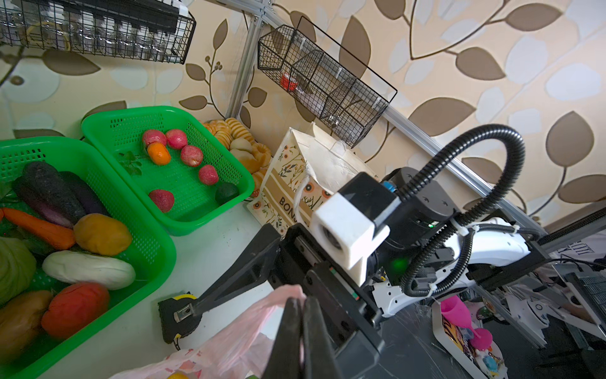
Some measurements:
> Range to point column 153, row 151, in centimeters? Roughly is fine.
Point column 153, row 151 sits about 57 cm away.
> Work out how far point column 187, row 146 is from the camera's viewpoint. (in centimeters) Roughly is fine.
Point column 187, row 146 sits about 63 cm away.
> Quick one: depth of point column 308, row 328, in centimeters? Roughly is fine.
Maybe 7 cm.
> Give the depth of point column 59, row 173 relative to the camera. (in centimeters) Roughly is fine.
I'd say 44 cm.
